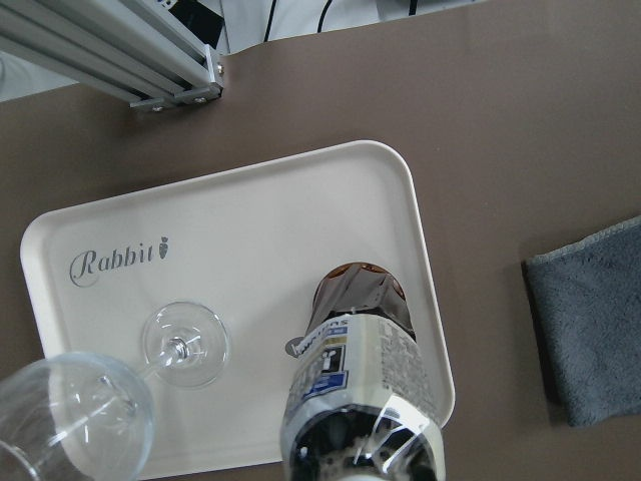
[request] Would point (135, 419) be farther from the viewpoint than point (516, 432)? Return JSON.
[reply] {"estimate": false}
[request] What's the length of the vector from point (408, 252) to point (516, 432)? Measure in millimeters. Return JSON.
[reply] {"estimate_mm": 156}
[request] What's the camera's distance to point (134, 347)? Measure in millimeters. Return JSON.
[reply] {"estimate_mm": 369}
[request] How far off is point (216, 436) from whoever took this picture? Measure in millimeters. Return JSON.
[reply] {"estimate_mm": 367}
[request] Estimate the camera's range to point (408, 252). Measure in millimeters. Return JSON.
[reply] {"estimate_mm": 340}
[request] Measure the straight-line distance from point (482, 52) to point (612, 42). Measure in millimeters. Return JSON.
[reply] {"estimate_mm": 87}
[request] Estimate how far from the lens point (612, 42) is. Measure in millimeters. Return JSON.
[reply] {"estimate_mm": 315}
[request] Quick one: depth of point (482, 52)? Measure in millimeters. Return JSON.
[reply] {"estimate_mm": 324}
